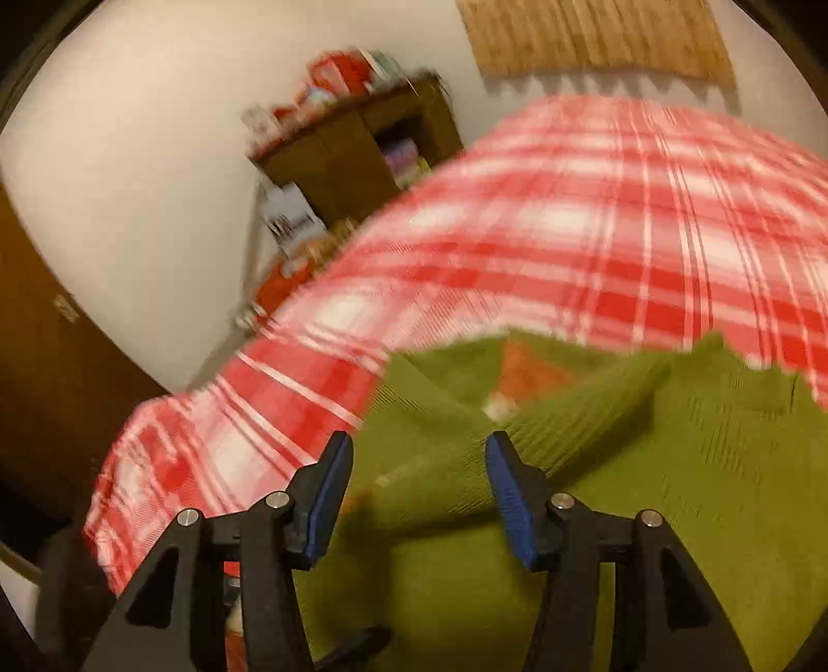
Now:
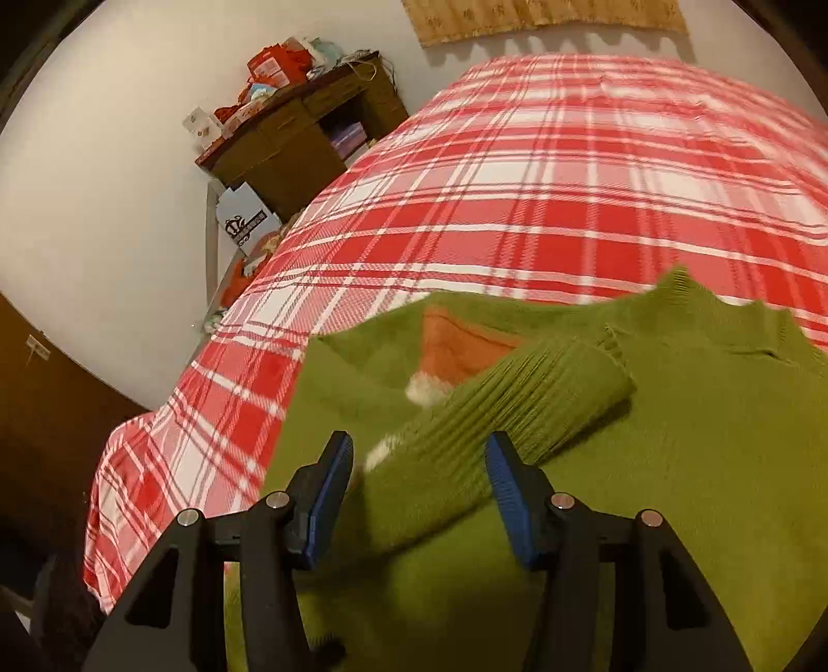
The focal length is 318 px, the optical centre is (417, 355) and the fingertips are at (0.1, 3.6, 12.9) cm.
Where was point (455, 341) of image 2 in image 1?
[529, 370]
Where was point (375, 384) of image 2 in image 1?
[454, 400]
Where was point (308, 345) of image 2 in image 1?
[389, 359]
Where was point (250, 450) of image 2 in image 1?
[312, 448]
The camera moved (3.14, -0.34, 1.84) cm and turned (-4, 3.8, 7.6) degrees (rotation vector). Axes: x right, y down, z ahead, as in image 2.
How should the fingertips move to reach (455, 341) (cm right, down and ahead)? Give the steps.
Same point in image 1: (529, 370)
Lens distortion: too large to triangulate
Depth by eye ≈ 15.0 cm
Right of the camera = (x − centre x) × depth / focal length = (455 − 417) × 15.0 / 318 = 1.8 cm
Down from the camera = (y − centre y) × depth / focal length = (341 − 355) × 15.0 / 318 = -0.7 cm
From the fingertips = (right, down, depth) − fingertips = (1.8, -0.7, 15.0) − (0.1, 3.6, 12.9) = (1.7, -4.3, 2.1) cm
If I closed now, would that point be between the fingertips? no
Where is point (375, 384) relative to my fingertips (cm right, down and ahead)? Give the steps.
Same point in image 1: (454, 400)
Lens distortion: small
With the camera's turn undone = (454, 400) rotated by (4, -3.8, -7.6) degrees = (437, 374)
Parallax in x = 437 − 375 = 62 px
Pixels from centre = 437 − 417 = 20 px
Depth = (focal length × move right − pixels from centre × move ahead) / parallax = (318 × 3.14 − 20 × 1.84) / 62 = (998.52 − 36.8) / 62 = 961.72 / 62 = 15.5 cm
Right of the camera = (x − centre x) × depth / focal length = (375 − 417) × 15.5 / 318 = -2.0 cm
Down from the camera = (y − centre y) × depth / focal length = (384 − 355) × 15.5 / 318 = 1.4 cm
From the fingertips = (right, down, depth) − fingertips = (-2.0, 1.4, 15.5) − (0.1, 3.6, 12.9) = (-2.1, -2.2, 2.6) cm
If I closed now, would that point be between the fingertips? no
